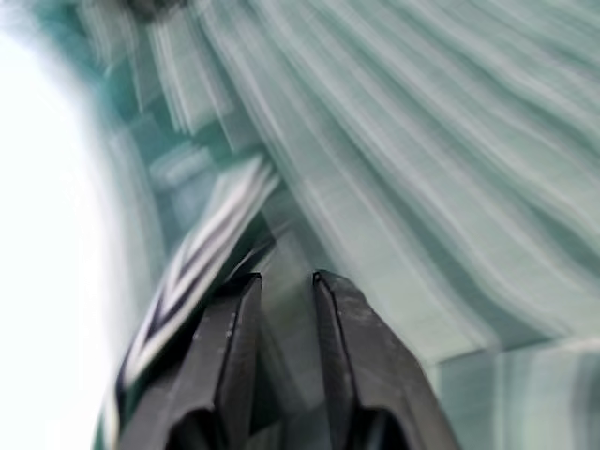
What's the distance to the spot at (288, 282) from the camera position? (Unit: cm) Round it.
11
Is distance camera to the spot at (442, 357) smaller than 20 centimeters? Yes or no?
Yes
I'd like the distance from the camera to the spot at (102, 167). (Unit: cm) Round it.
14
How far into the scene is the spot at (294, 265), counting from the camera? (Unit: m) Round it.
0.11
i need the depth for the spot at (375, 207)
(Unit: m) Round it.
0.13
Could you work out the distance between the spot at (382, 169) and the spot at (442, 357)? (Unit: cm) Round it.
8
